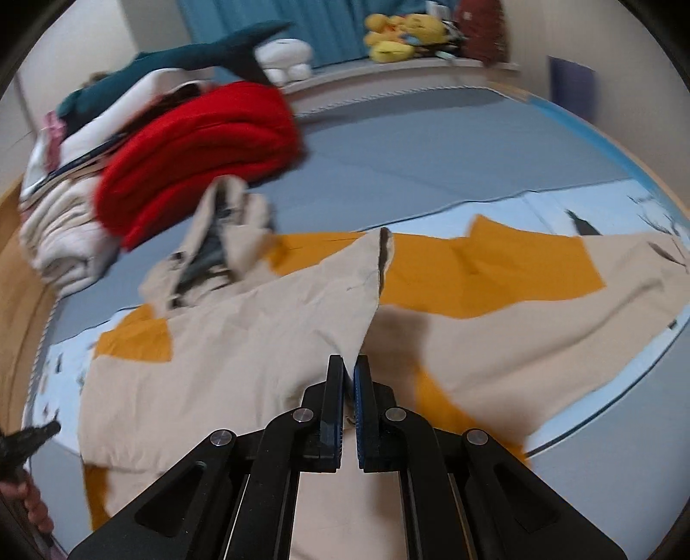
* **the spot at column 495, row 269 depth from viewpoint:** 24.1 cm
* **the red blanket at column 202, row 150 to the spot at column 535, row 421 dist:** 69.1 cm
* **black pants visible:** no
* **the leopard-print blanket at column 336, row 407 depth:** not in view
